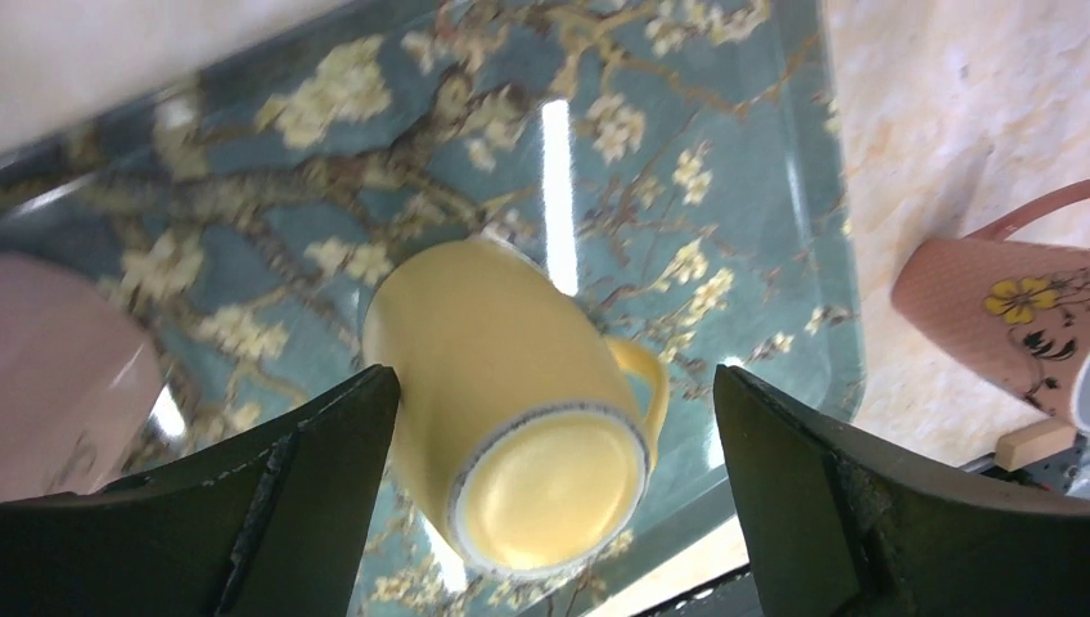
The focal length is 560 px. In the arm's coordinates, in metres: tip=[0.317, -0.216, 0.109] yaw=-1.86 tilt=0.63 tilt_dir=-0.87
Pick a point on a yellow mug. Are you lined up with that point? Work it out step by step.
Yellow mug: at (523, 453)
Spot straight below the gripper: (554, 380)
Gap right in the picture: about -0.015 m
Gap up in the picture: about -0.006 m
Picture right, in the arm's axes = (cos(yaw), sin(yaw)) = (cos(-1.86), sin(-1.86)) = (-0.285, -0.958)
Picture up, in the arm's axes = (-sin(yaw), cos(yaw)) = (0.958, -0.285)
Move = gap right * picture right + gap up * picture up = -0.015 * (-0.285, -0.958) + (-0.006) * (0.958, -0.285) = (-0.001, 0.016) m
Target = tip + move = (0.317, -0.216) + (-0.001, 0.016) = (0.316, -0.200) m
Distance to move = sqrt((-0.001)^2 + 0.016^2) = 0.016 m
Lined up (within 0.02 m)? 0.016 < 0.02, so yes
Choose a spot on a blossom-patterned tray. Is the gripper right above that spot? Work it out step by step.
Blossom-patterned tray: at (603, 129)
Spot straight below the gripper: (554, 380)
Gap right in the picture: about 0.054 m
Gap up in the picture: about 0.060 m
Picture right, in the arm's axes = (cos(yaw), sin(yaw)) = (cos(-1.86), sin(-1.86)) = (-0.285, -0.958)
Picture up, in the arm's axes = (-sin(yaw), cos(yaw)) = (0.958, -0.285)
Move = gap right * picture right + gap up * picture up = 0.054 * (-0.285, -0.958) + 0.060 * (0.958, -0.285) = (0.042, -0.069) m
Target = tip + move = (0.317, -0.216) + (0.042, -0.069) = (0.359, -0.285) m
Distance to move = sqrt(0.042^2 + (-0.069)^2) = 0.081 m
Lined up (within 0.02 m)? 0.081 >= 0.02, so no
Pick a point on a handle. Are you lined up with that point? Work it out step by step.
Handle: at (638, 354)
Spot straight below the gripper: (554, 380)
Gap right in the picture: about 0.070 m
Gap up in the picture: about -0.036 m (measured in the arm's xy plane; from this camera angle, the point appears above the landing spot)
Picture right, in the arm's axes = (cos(yaw), sin(yaw)) = (cos(-1.86), sin(-1.86)) = (-0.285, -0.958)
Picture up, in the arm's axes = (-sin(yaw), cos(yaw)) = (0.958, -0.285)
Move = gap right * picture right + gap up * picture up = 0.070 * (-0.285, -0.958) + (-0.036) * (0.958, -0.285) = (-0.054, -0.057) m
Target = tip + move = (0.317, -0.216) + (-0.054, -0.057) = (0.263, -0.273) m
Distance to move = sqrt((-0.054)^2 + (-0.057)^2) = 0.079 m
Lined up (within 0.02 m)? 0.079 >= 0.02, so no
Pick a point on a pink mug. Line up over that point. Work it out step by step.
Pink mug: at (992, 295)
Spot straight below the gripper: (554, 380)
Gap right in the picture: about 0.245 m
Gap up in the picture: about -0.017 m (measured in the arm's xy plane; from this camera angle, the point appears above the landing spot)
Picture right, in the arm's axes = (cos(yaw), sin(yaw)) = (cos(-1.86), sin(-1.86)) = (-0.285, -0.958)
Picture up, in the arm's axes = (-sin(yaw), cos(yaw)) = (0.958, -0.285)
Move = gap right * picture right + gap up * picture up = 0.245 * (-0.285, -0.958) + (-0.017) * (0.958, -0.285) = (-0.086, -0.230) m
Target = tip + move = (0.317, -0.216) + (-0.086, -0.230) = (0.231, -0.446) m
Distance to move = sqrt((-0.086)^2 + (-0.230)^2) = 0.246 m
Lined up before moving (within 0.02 m)? 0.246 >= 0.02, so no
